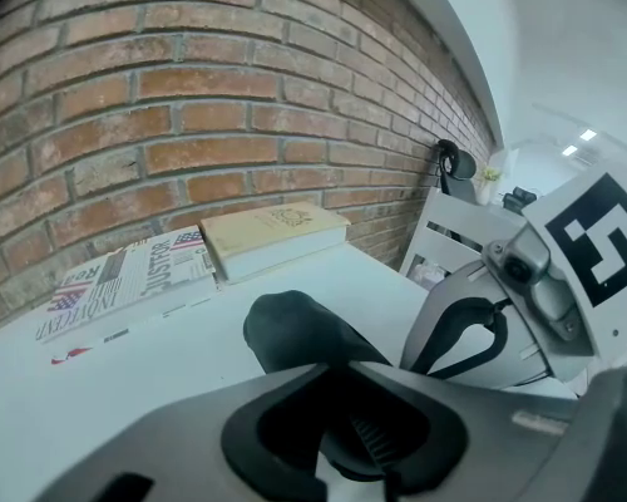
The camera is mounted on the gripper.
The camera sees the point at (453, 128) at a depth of 0.76 m.
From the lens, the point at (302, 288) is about 0.25 m away.
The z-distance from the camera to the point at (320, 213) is 0.36 m.
